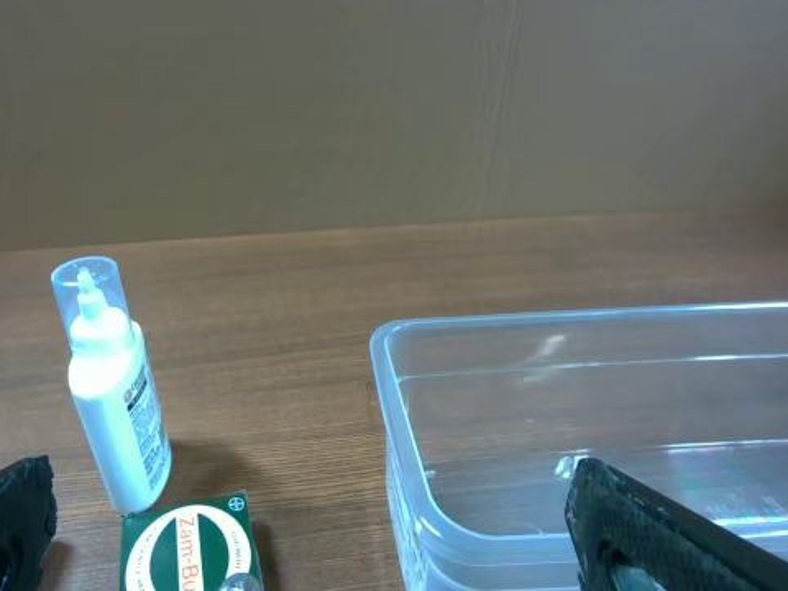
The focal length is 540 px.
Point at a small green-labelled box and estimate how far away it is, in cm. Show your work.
Pixel: (187, 540)
Endpoints: (122, 545), (253, 539)
Size in the image = √((253 - 122)² + (545 - 539)²) = 131 px
Actual size ≈ 6.1 cm
Distance from the camera = focal length · actual size / size in the image = 540 · 6.1 / 131 = 25.1 cm
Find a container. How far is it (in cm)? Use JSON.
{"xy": [687, 391], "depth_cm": 30.3}
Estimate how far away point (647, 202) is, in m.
0.65
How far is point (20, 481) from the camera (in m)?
0.09
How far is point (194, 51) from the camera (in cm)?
51.2
